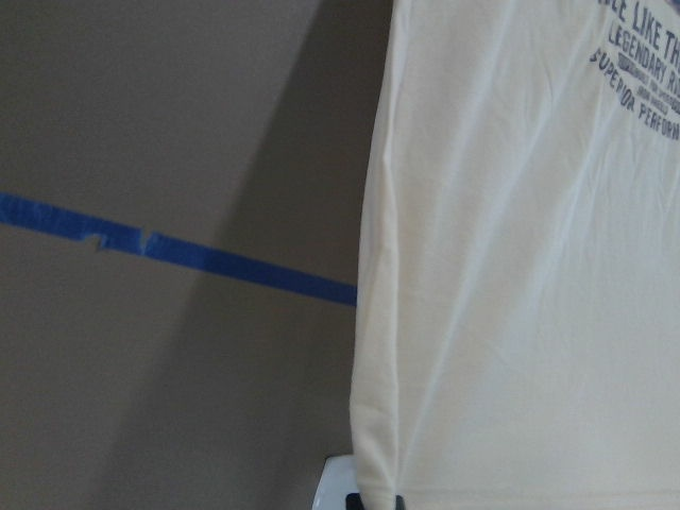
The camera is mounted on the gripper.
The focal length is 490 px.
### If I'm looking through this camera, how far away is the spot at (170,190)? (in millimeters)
The depth of the spot at (170,190) is 193 mm.

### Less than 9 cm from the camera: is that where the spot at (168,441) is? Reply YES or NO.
NO.

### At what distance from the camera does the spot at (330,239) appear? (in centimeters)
The spot at (330,239) lies at roughly 22.8 cm from the camera.

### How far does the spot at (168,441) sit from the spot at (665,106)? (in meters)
Between the spot at (665,106) and the spot at (168,441), the distance is 0.340 m.

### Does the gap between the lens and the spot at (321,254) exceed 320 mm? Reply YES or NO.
NO.

